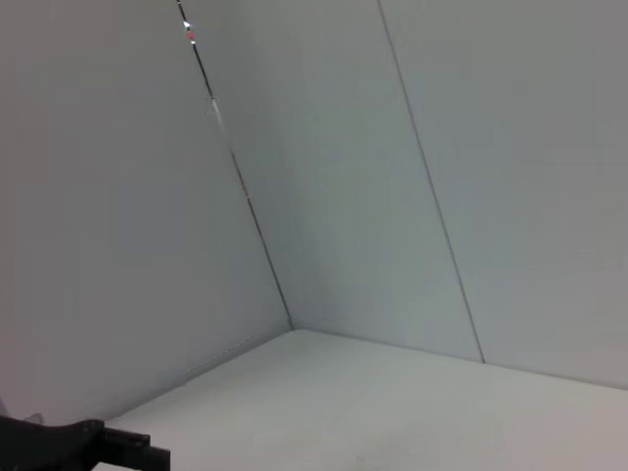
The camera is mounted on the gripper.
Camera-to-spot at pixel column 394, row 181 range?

66.4 cm or so.

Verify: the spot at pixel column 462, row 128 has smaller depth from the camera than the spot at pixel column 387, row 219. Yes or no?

yes

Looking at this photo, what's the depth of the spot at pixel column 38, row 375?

82.4 cm.

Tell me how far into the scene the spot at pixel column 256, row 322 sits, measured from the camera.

Close to 97.3 cm.

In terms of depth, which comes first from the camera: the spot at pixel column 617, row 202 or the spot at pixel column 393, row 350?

The spot at pixel column 617, row 202 is closer to the camera.

